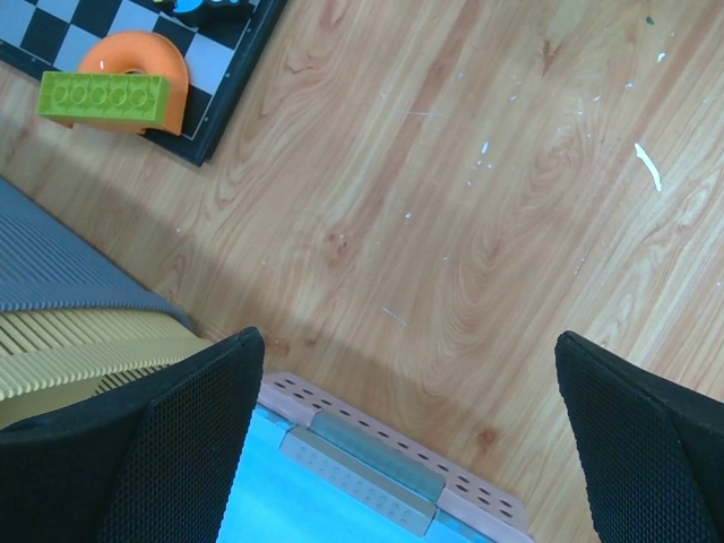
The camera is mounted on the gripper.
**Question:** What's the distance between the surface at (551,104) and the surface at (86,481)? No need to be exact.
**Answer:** My estimate is 33cm.

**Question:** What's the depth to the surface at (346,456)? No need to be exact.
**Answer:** 24cm or so.

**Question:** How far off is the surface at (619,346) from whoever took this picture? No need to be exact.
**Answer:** That's 30cm.

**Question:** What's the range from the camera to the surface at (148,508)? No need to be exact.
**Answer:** Maybe 9cm.

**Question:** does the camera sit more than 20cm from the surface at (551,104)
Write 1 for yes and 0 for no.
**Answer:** 1

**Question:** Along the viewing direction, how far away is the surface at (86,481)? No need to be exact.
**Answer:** 7cm.

